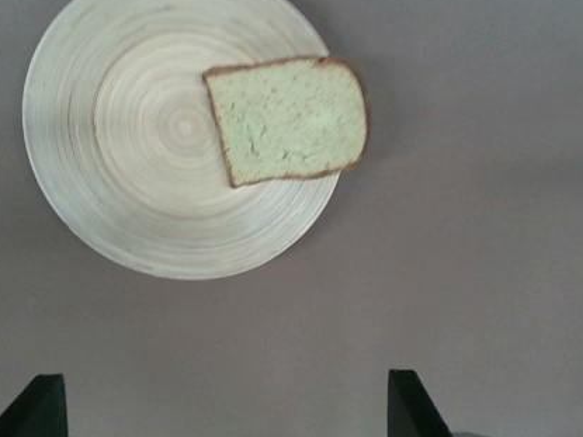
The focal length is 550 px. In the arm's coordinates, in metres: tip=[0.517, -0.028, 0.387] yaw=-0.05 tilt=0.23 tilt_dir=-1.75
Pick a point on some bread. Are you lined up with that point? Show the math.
Bread: pixel (288, 121)
Where the gripper would land: (263, 122)
Gap right in the image ≈ 0.023 m
Gap up in the image ≈ 0.002 m
Image right, in the arm's axes = (cos(yaw), sin(yaw)) = (cos(-0.05), sin(-0.05)) = (0.999, -0.050)
Image up, in the arm's axes = (-sin(yaw), cos(yaw)) = (0.050, 0.999)
Move = gap right × image right + gap up × image up = 0.023 × (0.999, -0.050) + 0.002 × (0.050, 0.999) = (0.023, 0.001) m
Goal = tip + move = (0.517, -0.028) + (0.023, 0.001) = (0.540, -0.027) m
Distance to move = √(0.023² + 0.001²) = 0.023 m
Lined up (within 0.02 m)? 0.023 ≥ 0.02, so no
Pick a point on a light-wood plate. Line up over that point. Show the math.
Light-wood plate: pixel (135, 128)
Where the gripper would land: (263, 122)
Gap right in the image ≈ -0.128 m
Gap up in the image ≈ -0.011 m
Image right, in the arm's axes = (cos(yaw), sin(yaw)) = (cos(-0.05), sin(-0.05)) = (0.999, -0.050)
Image up, in the arm's axes = (-sin(yaw), cos(yaw)) = (0.050, 0.999)
Move = gap right × image right + gap up × image up = -0.128 × (0.999, -0.050) + (-0.011) × (0.050, 0.999) = (-0.128, -0.005) m
Goal = tip + move = (0.517, -0.028) + (-0.128, -0.005) = (0.389, -0.033) m
Distance to move = √((-0.128)² + (-0.005)²) = 0.128 m
Lined up before moving (within 0.02 m)? 0.128 ≥ 0.02, so no
